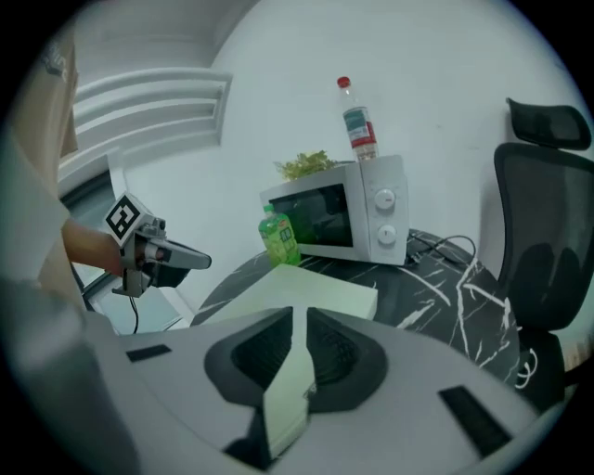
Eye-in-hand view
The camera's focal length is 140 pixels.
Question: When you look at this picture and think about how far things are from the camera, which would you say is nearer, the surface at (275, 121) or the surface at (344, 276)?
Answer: surface at (344, 276)

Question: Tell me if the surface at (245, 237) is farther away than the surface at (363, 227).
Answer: Yes

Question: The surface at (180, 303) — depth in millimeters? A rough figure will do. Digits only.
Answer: 974

